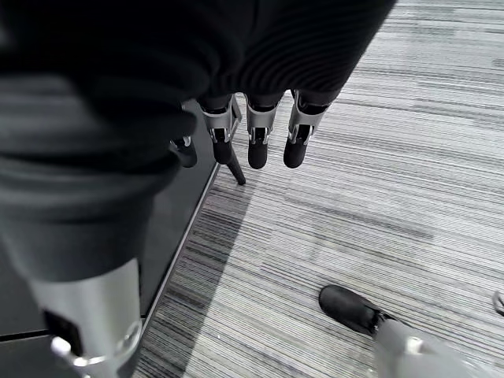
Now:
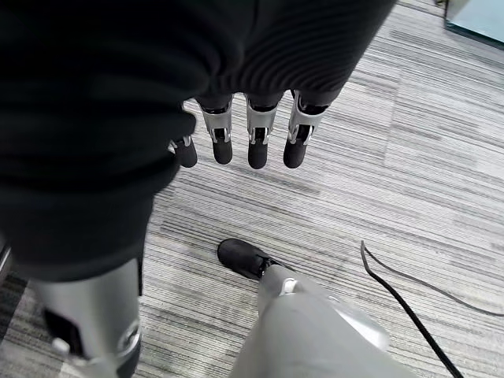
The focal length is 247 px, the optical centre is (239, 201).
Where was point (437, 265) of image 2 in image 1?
out of view
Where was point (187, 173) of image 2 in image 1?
[282, 217]
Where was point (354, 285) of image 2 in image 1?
[490, 350]
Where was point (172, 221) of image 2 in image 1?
[270, 263]
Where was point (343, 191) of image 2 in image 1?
[464, 236]
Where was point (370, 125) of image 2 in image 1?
[487, 160]
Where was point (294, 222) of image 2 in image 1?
[406, 270]
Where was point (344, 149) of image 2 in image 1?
[458, 187]
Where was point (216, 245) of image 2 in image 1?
[316, 291]
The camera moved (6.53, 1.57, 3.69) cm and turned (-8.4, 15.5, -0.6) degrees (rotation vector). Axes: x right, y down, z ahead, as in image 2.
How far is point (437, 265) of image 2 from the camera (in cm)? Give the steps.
Same point in image 1: out of view, so can't triangulate
Depth by eye ≈ 55.8 cm
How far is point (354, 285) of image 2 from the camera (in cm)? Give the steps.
Same point in image 1: (490, 350)
Lens distortion: too large to triangulate
Depth by eye ≈ 54.7 cm
